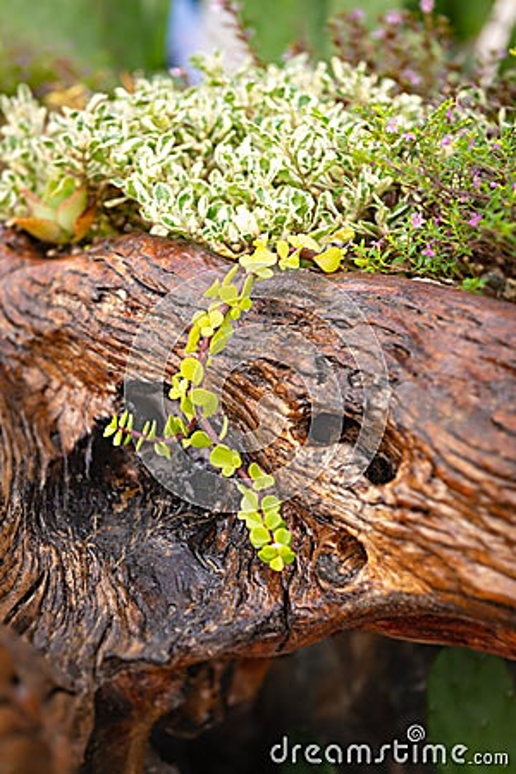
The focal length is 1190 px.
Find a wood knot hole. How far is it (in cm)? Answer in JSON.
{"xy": [341, 561], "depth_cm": 67.7}
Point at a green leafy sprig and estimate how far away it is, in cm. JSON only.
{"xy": [207, 403], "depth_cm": 68.6}
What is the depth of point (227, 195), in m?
0.792
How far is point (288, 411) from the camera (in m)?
0.690
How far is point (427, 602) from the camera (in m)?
0.630
